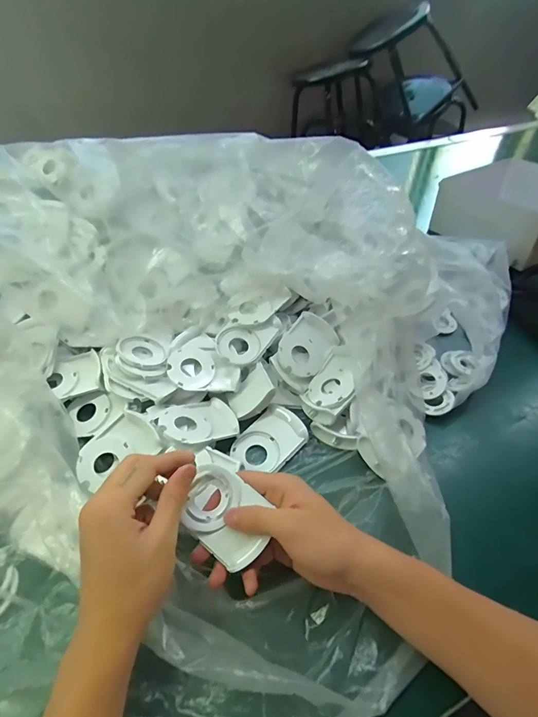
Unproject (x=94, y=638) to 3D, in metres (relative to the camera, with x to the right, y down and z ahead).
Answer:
(-0.106, 0.170, 0.240)

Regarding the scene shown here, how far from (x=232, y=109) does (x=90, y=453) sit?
1885mm

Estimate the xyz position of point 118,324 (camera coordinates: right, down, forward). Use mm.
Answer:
(-185, -41, 484)

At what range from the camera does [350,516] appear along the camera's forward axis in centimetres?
37.4

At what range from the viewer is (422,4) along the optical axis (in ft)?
4.631

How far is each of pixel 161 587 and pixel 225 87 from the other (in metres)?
2.008

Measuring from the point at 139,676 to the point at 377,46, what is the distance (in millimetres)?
1984

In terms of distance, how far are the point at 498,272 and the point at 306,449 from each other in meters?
0.403

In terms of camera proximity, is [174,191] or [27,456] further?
[174,191]

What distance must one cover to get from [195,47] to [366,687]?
2095 mm

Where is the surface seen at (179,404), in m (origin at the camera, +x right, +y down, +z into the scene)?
(-0.100, 0.052, 0.443)

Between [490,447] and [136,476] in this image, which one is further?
[490,447]

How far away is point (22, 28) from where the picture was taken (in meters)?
1.521

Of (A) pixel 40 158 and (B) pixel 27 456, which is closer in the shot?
(B) pixel 27 456

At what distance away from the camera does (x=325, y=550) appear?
0.285 meters

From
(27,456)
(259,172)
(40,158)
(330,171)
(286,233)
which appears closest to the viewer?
(27,456)

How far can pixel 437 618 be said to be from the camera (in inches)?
10.84

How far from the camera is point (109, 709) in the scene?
0.755 ft

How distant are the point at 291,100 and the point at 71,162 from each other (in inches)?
58.56

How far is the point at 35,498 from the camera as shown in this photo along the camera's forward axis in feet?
1.106

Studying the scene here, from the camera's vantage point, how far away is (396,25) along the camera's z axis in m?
1.472

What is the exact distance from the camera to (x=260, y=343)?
1.519 ft

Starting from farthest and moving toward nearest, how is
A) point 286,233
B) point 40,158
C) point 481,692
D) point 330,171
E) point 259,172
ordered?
1. point 40,158
2. point 259,172
3. point 330,171
4. point 286,233
5. point 481,692
